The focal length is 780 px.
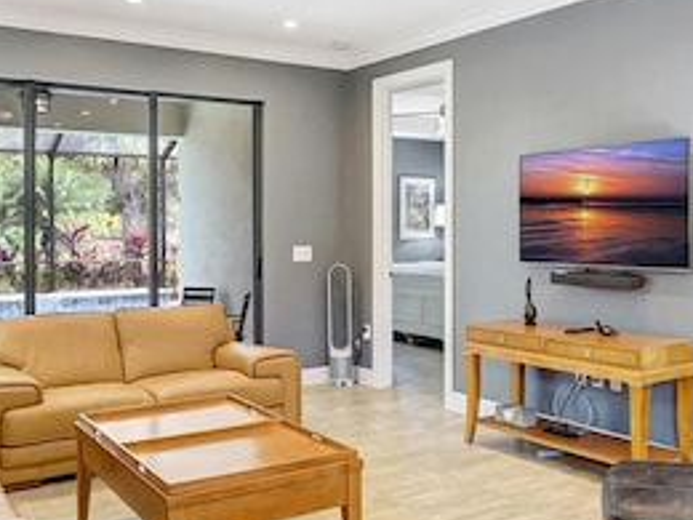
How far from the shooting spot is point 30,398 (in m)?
4.19

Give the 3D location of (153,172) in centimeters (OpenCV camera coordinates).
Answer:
(-151, -70, 619)

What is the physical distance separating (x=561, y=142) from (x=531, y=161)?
22 centimetres

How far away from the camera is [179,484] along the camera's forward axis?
2728mm

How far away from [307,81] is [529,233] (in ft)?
8.85

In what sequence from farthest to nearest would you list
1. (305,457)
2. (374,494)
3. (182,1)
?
(182,1) > (374,494) > (305,457)

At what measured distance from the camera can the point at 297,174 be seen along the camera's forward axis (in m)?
6.76

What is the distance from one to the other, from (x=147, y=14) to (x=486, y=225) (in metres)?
2.83

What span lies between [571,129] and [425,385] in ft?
9.13

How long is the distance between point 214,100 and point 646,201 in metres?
3.61

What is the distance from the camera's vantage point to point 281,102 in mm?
6637

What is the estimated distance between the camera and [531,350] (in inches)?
177

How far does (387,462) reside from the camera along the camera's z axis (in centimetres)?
458

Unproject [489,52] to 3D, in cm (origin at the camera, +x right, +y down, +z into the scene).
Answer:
(101, -146, 541)

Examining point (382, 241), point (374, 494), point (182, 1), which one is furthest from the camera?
point (382, 241)

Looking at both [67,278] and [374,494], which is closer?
[374,494]

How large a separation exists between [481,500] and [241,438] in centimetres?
134

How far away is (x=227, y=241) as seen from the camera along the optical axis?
21.9 ft

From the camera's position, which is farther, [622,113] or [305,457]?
[622,113]

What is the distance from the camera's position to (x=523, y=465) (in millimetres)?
4503

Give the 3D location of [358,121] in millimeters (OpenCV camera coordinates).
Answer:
(111, -1218, 6796)

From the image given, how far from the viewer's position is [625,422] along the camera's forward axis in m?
4.57
